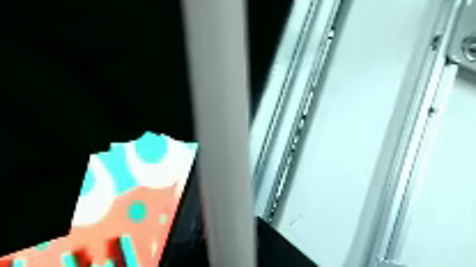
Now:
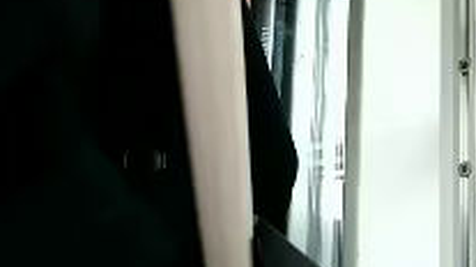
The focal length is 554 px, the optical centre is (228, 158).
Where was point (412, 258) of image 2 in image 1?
[371, 94]
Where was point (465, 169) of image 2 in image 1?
[436, 40]
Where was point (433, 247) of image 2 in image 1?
[391, 91]
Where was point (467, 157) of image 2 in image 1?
[440, 29]
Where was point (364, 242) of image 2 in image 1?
[334, 68]
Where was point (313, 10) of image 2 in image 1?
out of view
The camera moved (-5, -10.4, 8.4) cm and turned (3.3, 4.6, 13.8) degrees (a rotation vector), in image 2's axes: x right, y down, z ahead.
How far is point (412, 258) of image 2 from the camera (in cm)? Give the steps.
Same point in image 1: (371, 94)
Lens distortion: small
With the camera's turn undone = (371, 94) rotated by (-3.3, -4.6, -13.8) degrees = (309, 100)
Disparity in y = 100 − 258 = -158 px
Pixels from centre = 100 − 158 = -58 px
Depth = (focal length × move down − pixels from centre × move ahead) / disparity = (554 × (-10.4) − (-58) × 8.4) / (-158) = (-5761.6 − (-487.2)) / (-158) = -5274.4 / (-158) = 33.4 cm
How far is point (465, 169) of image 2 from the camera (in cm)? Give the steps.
Same point in image 1: (436, 40)
Lens distortion: small
With the camera's turn undone = (436, 40) rotated by (-3.3, -4.6, -13.8) degrees = (356, 36)
Disparity in y = 36 − 169 = -133 px
Pixels from centre = 36 − 158 = -122 px
Depth = (focal length × move down − pixels from centre × move ahead) / disparity = (554 × (-10.4) − (-122) × 8.4) / (-133) = (-5761.6 − (-1024.8)) / (-133) = -4736.8 / (-133) = 35.6 cm
